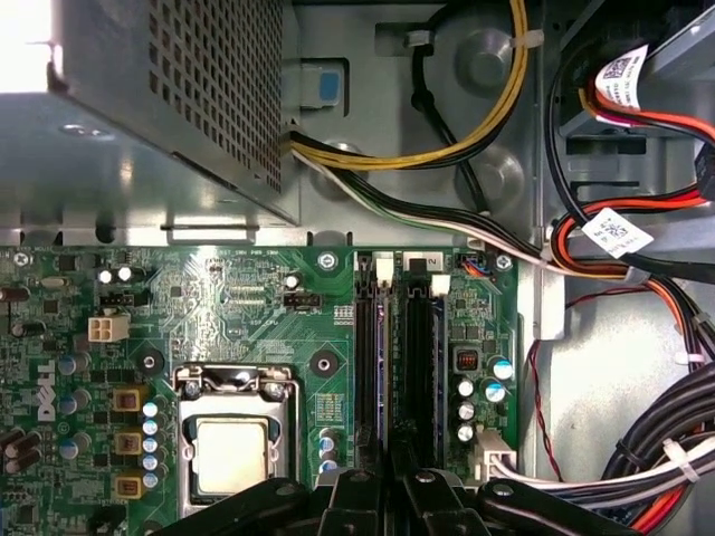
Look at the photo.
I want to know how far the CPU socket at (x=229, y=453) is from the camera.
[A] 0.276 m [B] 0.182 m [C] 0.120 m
[B]
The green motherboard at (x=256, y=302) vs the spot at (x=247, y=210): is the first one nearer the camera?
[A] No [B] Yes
[A]
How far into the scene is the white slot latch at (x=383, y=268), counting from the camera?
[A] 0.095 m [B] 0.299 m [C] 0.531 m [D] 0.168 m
[D]
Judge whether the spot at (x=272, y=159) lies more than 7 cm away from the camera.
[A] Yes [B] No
[A]
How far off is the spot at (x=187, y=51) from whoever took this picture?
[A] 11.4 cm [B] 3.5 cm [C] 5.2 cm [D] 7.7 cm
[D]
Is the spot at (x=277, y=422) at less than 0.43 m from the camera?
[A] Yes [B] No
[A]
